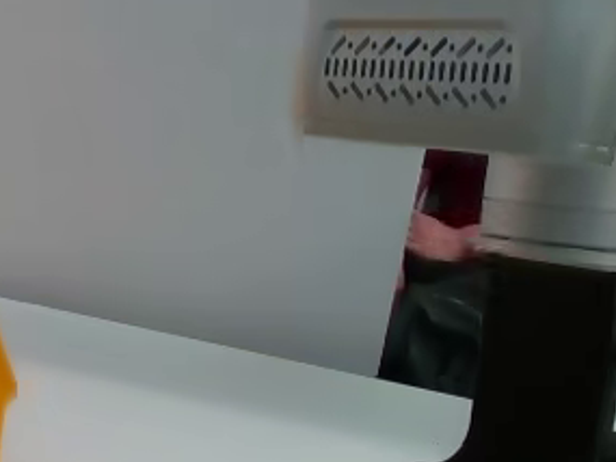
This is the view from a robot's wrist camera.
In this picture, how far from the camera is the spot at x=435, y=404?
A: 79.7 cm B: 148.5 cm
A
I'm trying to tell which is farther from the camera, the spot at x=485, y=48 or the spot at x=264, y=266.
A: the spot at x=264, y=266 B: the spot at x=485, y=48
A
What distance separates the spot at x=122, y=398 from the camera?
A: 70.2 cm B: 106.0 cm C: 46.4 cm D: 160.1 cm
A
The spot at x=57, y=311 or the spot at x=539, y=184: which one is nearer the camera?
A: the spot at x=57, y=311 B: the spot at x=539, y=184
B
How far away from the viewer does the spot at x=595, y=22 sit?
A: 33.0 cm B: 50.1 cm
A
